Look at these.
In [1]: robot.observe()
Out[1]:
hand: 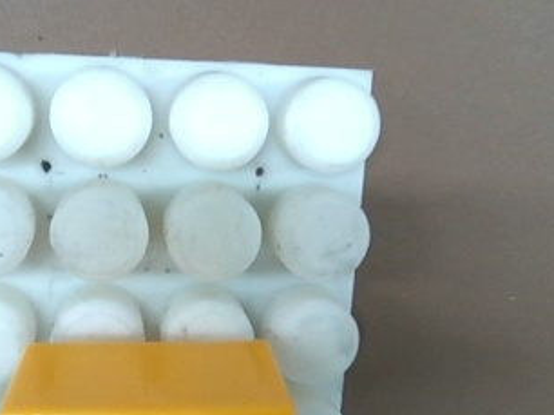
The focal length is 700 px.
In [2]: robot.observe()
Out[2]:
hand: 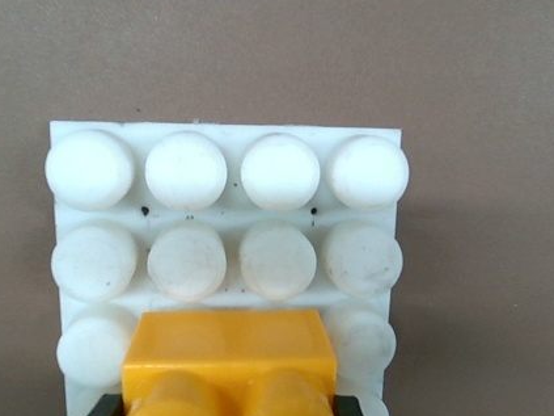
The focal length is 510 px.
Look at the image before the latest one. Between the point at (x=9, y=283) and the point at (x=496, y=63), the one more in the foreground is the point at (x=9, y=283).
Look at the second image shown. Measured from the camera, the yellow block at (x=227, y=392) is 14.5 cm away.
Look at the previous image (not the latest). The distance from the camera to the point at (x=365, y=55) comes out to 21.6 cm.
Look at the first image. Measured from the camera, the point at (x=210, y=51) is 20.5 cm away.
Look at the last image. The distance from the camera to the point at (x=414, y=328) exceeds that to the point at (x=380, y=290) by 2.8 cm.
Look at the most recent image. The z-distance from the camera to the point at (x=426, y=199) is 20.2 cm.
